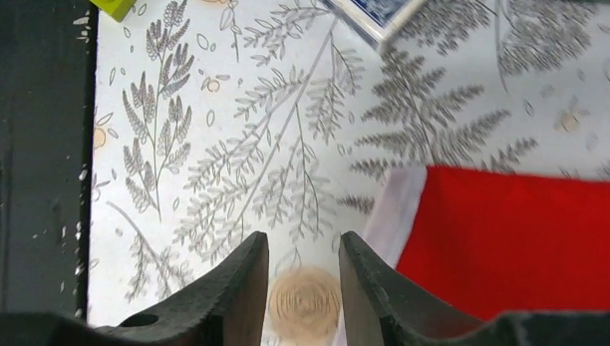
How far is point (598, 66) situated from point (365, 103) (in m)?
0.117

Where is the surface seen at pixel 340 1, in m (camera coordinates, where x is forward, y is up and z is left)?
(0.202, 0.079, -0.016)

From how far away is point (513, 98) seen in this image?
215 millimetres

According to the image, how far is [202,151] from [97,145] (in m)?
0.056

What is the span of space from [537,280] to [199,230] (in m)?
0.169

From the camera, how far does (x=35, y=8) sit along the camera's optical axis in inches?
8.95

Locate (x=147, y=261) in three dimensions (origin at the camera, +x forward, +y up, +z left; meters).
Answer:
(0.220, -0.046, 0.082)

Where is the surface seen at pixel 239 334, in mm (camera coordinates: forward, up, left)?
(88, -33, 13)

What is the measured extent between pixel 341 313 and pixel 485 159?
0.106 metres

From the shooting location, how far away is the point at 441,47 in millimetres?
217

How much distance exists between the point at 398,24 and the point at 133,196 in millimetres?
156

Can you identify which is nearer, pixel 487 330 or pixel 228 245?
pixel 487 330

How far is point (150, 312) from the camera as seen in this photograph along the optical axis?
8.1cm

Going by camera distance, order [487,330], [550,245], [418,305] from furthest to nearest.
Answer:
1. [550,245]
2. [418,305]
3. [487,330]

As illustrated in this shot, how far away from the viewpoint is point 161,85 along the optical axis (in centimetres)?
22.4

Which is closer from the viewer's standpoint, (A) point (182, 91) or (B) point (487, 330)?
(B) point (487, 330)

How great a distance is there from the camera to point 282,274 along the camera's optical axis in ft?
0.711

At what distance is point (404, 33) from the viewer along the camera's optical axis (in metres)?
0.219

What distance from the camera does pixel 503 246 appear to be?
208 millimetres

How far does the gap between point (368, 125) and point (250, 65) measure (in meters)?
0.067

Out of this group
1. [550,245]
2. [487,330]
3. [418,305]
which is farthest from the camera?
[550,245]

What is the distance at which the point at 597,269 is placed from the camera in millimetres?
206

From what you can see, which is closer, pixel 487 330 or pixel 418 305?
pixel 487 330
